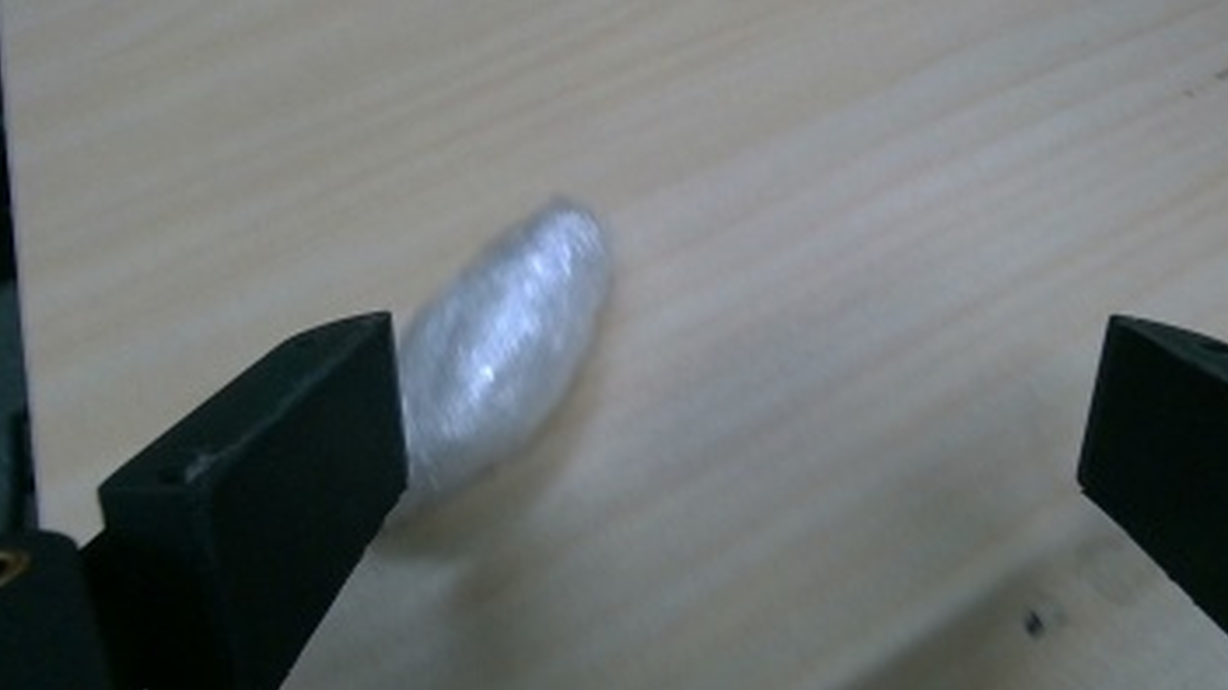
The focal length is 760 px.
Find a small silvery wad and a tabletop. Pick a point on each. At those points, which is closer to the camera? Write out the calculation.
Small silvery wad: at (512, 337), depth ≈ 11.7 cm
Tabletop: at (911, 99), depth ≈ 15.5 cm
Comparison: 11.7 < 15.5
Answer: small silvery wad
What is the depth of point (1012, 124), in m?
0.149
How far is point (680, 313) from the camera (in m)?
0.131
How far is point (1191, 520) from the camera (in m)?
0.075
